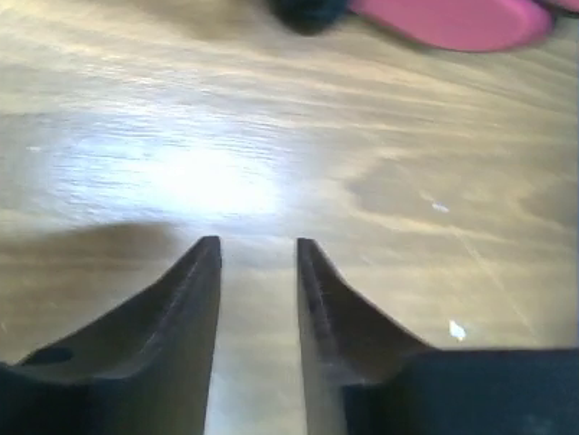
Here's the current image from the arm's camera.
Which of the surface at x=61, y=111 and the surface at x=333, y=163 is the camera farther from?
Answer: The surface at x=333, y=163.
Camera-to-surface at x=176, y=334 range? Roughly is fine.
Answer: ~9 centimeters.
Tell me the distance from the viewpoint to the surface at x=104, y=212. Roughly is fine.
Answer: ~17 centimeters.
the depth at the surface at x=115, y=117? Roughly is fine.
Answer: ~17 centimeters.
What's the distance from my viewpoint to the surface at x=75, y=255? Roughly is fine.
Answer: ~16 centimeters.
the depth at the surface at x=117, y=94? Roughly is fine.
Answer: ~16 centimeters.
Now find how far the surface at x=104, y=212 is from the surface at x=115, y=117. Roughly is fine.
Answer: ~3 centimeters.
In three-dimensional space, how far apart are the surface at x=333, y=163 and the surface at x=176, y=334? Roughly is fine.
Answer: ~13 centimeters.
